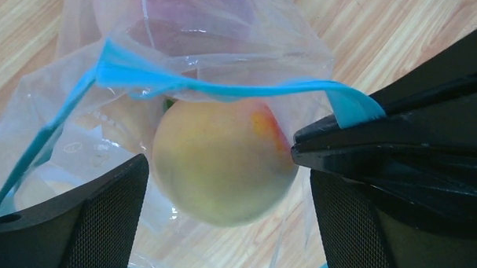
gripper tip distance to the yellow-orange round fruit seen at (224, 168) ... 0.9 in
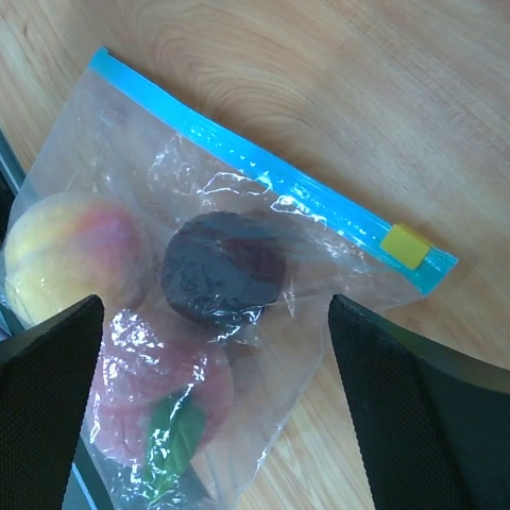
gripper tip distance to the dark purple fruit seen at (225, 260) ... 1.7 in
